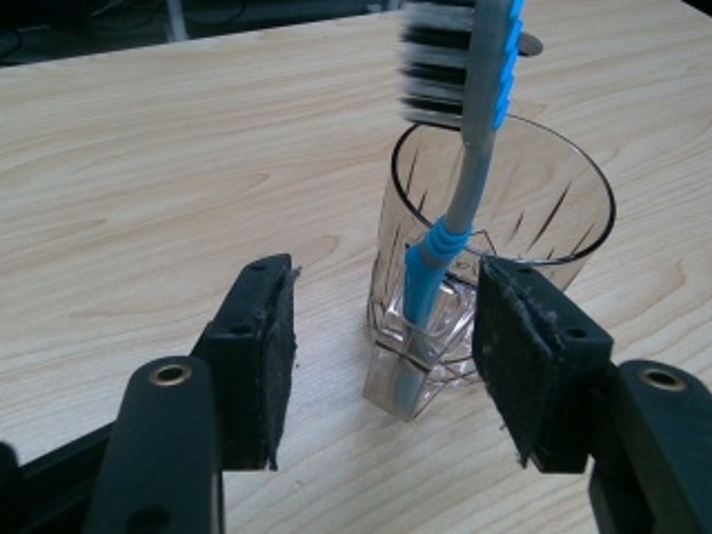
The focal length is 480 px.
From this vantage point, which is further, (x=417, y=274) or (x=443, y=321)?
(x=443, y=321)

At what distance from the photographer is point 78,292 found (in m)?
0.234

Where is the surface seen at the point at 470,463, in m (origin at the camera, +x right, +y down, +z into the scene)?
(0.049, 0.084, 0.207)

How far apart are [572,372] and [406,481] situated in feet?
0.479

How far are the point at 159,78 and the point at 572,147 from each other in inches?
11.64

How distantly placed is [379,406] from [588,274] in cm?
15.2

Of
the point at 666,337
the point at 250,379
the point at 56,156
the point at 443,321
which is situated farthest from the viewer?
the point at 56,156

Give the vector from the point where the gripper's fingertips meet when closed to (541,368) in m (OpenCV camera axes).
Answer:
(0.024, 0.008, -0.037)

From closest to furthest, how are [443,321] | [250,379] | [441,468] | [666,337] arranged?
[250,379] → [443,321] → [441,468] → [666,337]

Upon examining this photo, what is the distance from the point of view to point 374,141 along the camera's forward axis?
33.3 cm

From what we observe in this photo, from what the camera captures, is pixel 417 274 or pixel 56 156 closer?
pixel 417 274

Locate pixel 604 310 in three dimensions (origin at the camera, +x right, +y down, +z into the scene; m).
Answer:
(0.134, 0.024, 0.266)

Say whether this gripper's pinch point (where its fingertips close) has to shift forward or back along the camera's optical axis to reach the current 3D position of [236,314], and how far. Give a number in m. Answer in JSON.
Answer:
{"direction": "back", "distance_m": 0.034}

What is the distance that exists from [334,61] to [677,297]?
0.294 metres

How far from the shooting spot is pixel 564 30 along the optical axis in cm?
47.1

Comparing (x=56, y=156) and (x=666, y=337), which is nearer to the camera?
(x=666, y=337)

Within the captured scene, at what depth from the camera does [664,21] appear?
20.00 inches

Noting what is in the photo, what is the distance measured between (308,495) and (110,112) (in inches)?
10.93

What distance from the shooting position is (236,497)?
187 millimetres

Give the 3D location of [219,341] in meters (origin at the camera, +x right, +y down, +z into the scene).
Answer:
(-0.021, 0.011, 0.073)

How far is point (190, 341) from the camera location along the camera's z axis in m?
0.226

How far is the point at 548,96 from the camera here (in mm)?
394

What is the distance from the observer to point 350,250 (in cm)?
27.2

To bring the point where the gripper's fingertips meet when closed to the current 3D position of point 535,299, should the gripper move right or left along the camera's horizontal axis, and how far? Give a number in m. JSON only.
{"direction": "right", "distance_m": 0.026}

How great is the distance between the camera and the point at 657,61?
1.488 feet

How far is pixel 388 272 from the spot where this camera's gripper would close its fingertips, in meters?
0.071

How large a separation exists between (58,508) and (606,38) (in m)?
0.556
